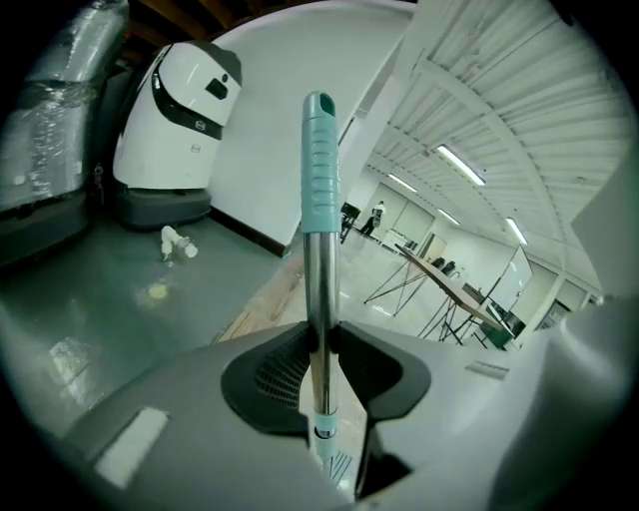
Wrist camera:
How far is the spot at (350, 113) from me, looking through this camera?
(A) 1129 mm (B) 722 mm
B
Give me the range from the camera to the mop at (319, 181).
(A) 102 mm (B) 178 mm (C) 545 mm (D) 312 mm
A
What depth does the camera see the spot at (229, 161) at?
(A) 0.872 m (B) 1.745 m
A
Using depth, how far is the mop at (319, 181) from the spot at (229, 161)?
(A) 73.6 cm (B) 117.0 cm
B
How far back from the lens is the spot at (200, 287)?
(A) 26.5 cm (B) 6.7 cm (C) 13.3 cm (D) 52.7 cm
D
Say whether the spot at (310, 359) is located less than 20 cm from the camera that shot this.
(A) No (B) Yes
B
